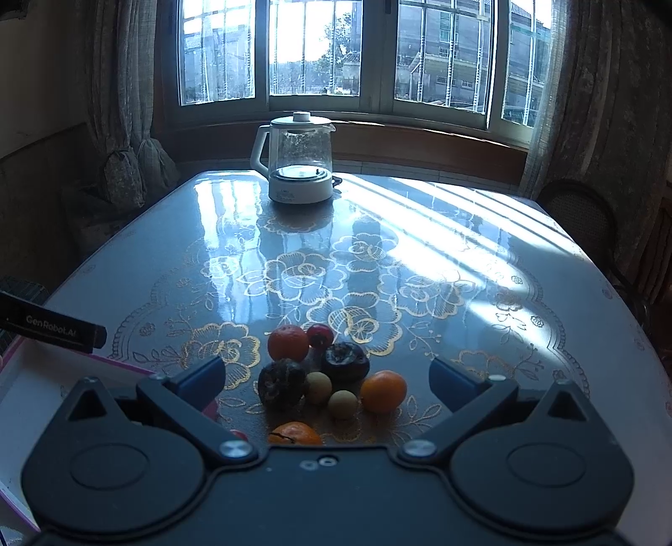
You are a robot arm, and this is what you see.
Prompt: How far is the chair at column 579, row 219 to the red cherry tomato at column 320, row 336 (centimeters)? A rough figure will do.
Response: 124

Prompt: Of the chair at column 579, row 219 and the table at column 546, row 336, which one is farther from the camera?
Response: chair

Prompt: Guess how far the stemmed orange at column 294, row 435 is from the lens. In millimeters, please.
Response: 199

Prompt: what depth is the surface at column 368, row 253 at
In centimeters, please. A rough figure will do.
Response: 46

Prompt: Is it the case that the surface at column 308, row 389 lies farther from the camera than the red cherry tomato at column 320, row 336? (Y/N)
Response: N.

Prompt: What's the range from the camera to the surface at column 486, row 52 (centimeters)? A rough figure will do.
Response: 88

